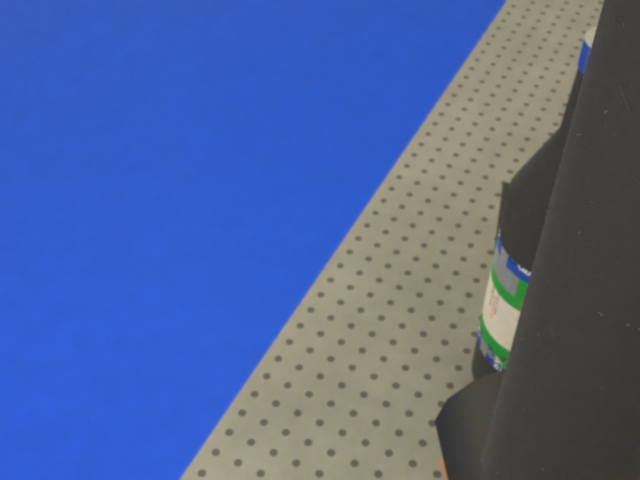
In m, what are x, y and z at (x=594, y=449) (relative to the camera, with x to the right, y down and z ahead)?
(0.111, 0.085, 0.343)

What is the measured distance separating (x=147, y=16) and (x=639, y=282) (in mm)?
2691

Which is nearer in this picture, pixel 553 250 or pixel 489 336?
pixel 553 250

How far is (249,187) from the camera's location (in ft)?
7.18

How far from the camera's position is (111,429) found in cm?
169.0

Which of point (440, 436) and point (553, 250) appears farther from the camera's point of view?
point (440, 436)

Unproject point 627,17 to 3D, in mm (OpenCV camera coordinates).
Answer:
(83, -60, 230)

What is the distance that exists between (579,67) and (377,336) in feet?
1.00

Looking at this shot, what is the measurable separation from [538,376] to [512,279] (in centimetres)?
22.4

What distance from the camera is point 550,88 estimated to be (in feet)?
3.06

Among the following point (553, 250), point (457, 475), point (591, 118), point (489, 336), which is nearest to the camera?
point (591, 118)

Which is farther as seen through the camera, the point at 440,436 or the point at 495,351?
the point at 495,351

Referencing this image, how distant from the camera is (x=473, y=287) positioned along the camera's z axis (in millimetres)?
730

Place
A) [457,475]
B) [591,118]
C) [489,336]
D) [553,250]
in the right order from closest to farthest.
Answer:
[591,118], [553,250], [457,475], [489,336]

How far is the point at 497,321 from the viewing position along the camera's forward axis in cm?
59.3

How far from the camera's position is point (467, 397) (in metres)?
0.45

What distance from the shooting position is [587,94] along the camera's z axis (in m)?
0.26

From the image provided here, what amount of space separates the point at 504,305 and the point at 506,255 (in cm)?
4.3

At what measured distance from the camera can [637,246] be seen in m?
0.27

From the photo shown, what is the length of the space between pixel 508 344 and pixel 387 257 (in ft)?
0.60

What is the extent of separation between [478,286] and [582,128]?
0.47 m

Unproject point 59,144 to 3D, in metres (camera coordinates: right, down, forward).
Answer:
(-0.711, -0.261, 2.315)

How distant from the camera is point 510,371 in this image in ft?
1.20
